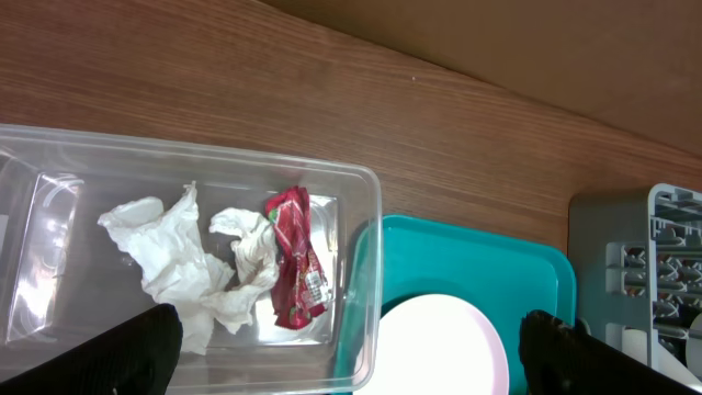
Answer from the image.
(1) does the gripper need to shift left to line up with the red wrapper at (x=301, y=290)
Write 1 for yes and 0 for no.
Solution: 1
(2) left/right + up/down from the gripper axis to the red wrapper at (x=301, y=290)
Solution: Move the gripper 5.0 cm left and 15.9 cm down.
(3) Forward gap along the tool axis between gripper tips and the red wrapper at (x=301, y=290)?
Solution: About 19.9 cm, forward only.
